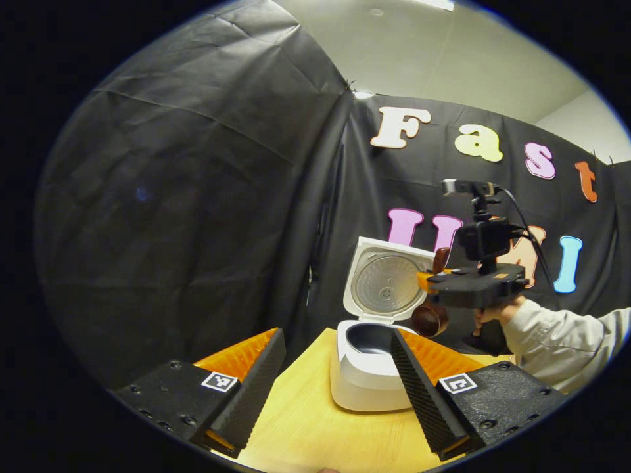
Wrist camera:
Compared to the spot at pixel <409, 374>, how much farther from the lens is the rice cooker at <367, 368>? Roughly is fine.
0.21 m
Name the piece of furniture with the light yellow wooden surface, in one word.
Table
Find the distance between the spot at pixel <311, 131> and the camera. Roughly is fine.
0.69 m
Let me know the depth of the spot at pixel <186, 185>. Roughly is fine.
0.33 m
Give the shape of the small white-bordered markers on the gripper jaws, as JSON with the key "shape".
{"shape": "square"}
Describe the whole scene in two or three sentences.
A white appliance with its lid open sits on a light wooden table, with black and orange gripper jaws in the foreground. On the right, a person in a light sleeve holds a black device near a brown, rounded object. Black sheeting covers the walls behind, with large colorful letters fixed to it.
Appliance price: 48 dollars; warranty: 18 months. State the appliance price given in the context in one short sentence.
The appliance price is 48 dollars.
